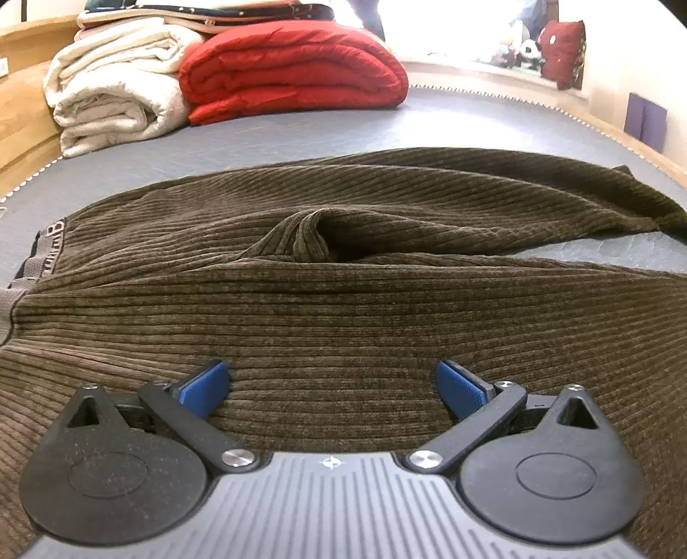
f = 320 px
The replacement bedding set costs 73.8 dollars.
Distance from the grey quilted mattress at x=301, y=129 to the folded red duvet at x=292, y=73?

approximately 0.234 m

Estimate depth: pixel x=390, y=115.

approximately 0.634 m

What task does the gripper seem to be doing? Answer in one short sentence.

It seems to be handling a brown garment on a bed, perhaps to fold it or spread it out.

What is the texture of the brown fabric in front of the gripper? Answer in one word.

Ribbed

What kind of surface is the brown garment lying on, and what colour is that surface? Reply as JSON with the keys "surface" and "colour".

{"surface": "bed", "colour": "grey"}

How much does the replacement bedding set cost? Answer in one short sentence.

The replacement bedding set costs 73.8 dollars.

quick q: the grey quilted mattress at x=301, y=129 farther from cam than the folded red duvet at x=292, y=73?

no

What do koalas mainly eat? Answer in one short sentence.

Koalas mainly eat eucalyptus leaves.

